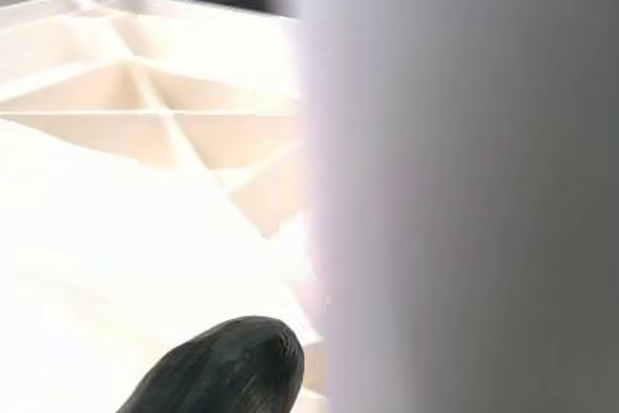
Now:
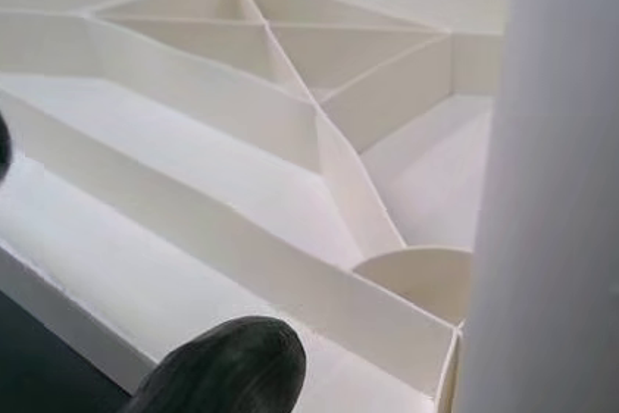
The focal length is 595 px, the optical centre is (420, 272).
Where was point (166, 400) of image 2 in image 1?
on the gripper
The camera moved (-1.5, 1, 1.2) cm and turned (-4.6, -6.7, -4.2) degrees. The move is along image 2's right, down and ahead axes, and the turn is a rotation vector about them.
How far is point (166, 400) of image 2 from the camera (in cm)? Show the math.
Same point in image 1: it moves with the camera, so can't triangulate
Depth by eye ~ 6.7 cm
